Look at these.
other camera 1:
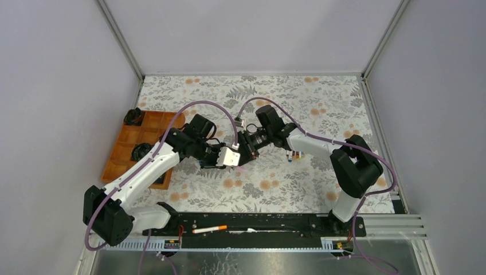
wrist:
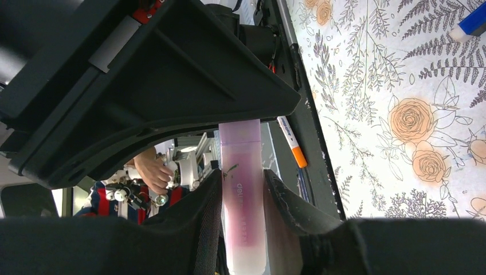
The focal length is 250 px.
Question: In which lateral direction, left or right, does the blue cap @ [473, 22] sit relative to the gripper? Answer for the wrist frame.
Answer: Right

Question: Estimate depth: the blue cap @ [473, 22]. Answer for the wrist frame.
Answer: 6.3 in

